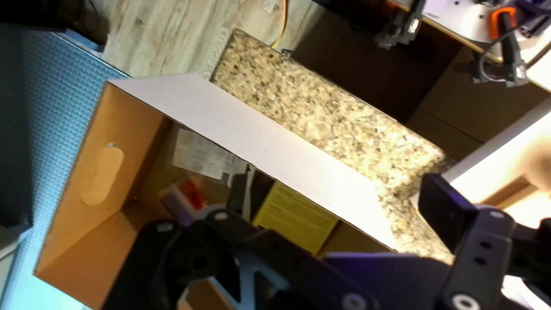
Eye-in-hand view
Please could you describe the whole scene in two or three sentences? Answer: An open brown cardboard box with a pale flap sits on the left and centre, with a white paper or label, a reddish item and a yellow printed item inside. Next to it is a speckled tan and brown slab-like surface, with wood-look flooring at the top and a blue textured surface on the left. Black gripper parts cover much of the bottom of the view, and black and orange equipment is visible at the top right.
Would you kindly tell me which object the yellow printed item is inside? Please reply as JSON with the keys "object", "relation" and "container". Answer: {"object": "yellow printed item", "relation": "in", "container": "open cardboard box"}
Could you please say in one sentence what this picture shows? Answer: A wrist or gripper camera looks down past black gripper parts at an open cardboard box holding a few items, beside a speckled tan surface.
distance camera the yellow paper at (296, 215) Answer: 600 millimeters
